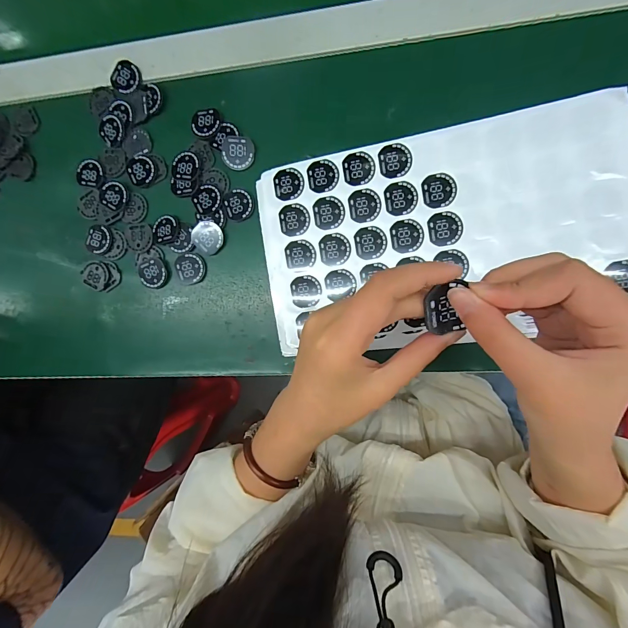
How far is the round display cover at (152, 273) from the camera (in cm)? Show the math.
Edge pixels: (152, 256), (152, 289)
Actual size ≈ 3.3 cm
Apparent size = 289 − 256 = 33 px
Focal length ≈ 340 px
Distance = focal length × actual size ÷ apparent size = 340 × 3.3 ÷ 33 = 34.0 cm
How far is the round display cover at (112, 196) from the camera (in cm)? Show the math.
Edge pixels: (113, 181), (114, 211)
Actual size ≈ 3.1 cm
Apparent size = √((114 − 113)² + (211 − 181)²) = 30 px
Distance = focal length × actual size ÷ apparent size = 340 × 3.1 ÷ 30 = 35.1 cm
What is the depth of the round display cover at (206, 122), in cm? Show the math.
Edge pixels: (207, 108), (207, 138)
Actual size ≈ 2.9 cm
Apparent size = 138 − 108 = 30 px
Distance = focal length × actual size ÷ apparent size = 340 × 2.9 ÷ 30 = 32.9 cm
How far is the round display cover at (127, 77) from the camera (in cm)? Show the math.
Edge pixels: (125, 59), (125, 94)
Actual size ≈ 3.5 cm
Apparent size = 94 − 59 = 35 px
Distance = focal length × actual size ÷ apparent size = 340 × 3.5 ÷ 35 = 34.0 cm
